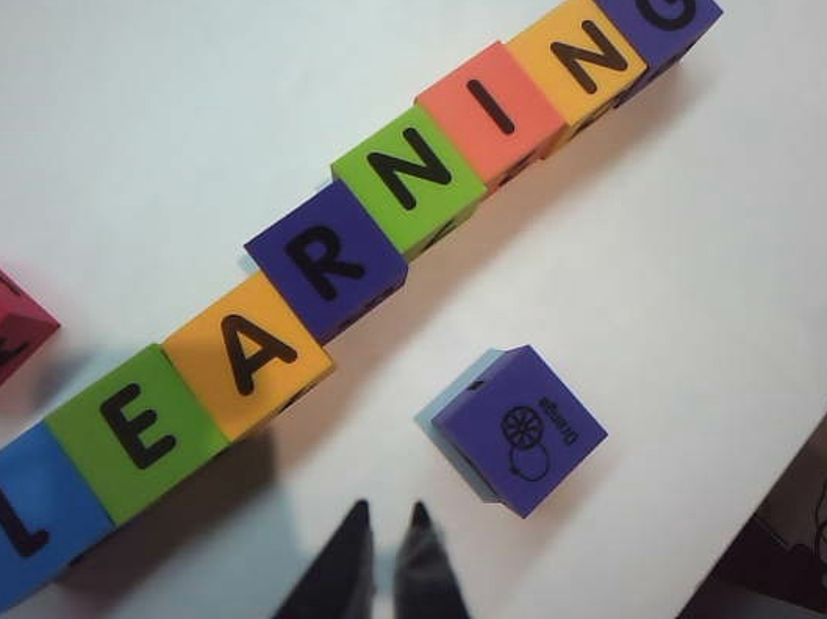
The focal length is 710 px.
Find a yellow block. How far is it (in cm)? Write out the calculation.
Pixel: (246, 354)
Endpoints: (196, 394), (298, 319)
Size in the image = sqrt((298 - 196)^2 + (394 - 319)^2) = 127 px
Real size: about 4.9 cm
Depth = focal length * real size / size in the image = 710 * 4.9 / 127 = 27.4 cm
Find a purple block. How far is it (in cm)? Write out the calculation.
Pixel: (519, 427)
Endpoints: (476, 380), (565, 476)
Size in the image = sqrt((565 - 476)^2 + (476 - 380)^2) = 131 px
Real size: about 5.4 cm
Depth = focal length * real size / size in the image = 710 * 5.4 / 131 = 29.3 cm
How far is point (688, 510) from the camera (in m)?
0.350
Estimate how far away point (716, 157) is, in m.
0.389
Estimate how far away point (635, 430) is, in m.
0.355
